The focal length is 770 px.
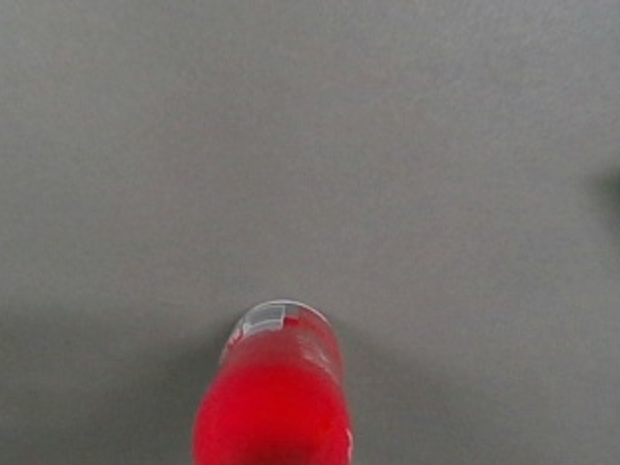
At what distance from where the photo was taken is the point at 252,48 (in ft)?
1.125

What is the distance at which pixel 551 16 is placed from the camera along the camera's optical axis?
0.344 metres

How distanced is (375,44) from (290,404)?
0.178 m

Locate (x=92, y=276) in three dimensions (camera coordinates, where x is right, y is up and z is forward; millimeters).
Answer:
(-101, -20, 353)

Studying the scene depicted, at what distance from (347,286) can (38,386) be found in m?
0.153

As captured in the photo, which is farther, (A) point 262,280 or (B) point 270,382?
(A) point 262,280

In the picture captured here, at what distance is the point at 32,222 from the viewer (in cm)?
35.0

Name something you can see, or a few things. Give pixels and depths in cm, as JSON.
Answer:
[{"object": "coke bottle", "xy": [270, 458], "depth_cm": 21.5}]

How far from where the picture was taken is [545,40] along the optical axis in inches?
13.57

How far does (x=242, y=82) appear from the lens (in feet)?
1.130

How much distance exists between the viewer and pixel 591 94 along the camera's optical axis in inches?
13.68

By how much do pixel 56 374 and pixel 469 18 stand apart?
0.250m

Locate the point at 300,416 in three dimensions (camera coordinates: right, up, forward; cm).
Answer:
(-0.3, -5.6, 23.2)

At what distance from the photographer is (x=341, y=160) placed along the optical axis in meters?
0.349

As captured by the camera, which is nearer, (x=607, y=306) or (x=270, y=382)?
(x=270, y=382)

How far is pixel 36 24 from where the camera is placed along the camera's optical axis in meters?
0.340

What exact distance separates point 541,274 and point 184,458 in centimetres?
18.8
